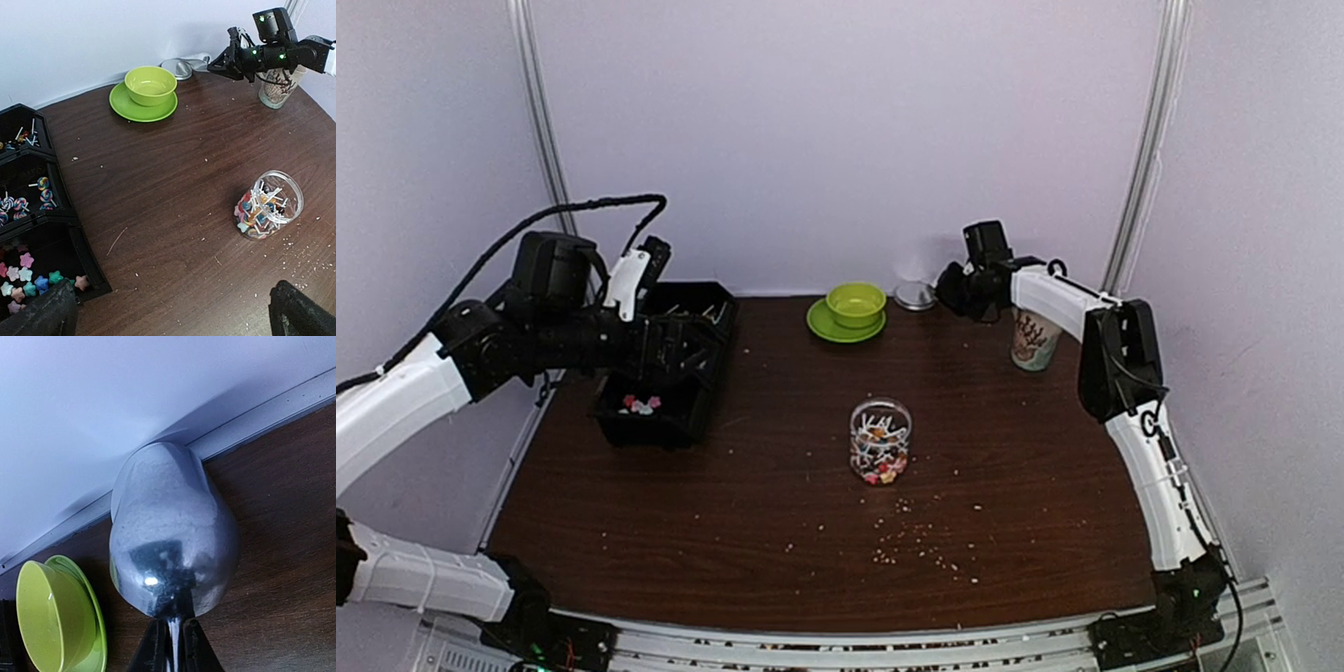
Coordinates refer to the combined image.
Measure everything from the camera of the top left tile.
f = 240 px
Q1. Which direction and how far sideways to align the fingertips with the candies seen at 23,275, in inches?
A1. Probably 8.7 inches to the left.

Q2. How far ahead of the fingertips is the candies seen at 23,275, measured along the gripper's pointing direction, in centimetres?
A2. 13.1 centimetres ahead.

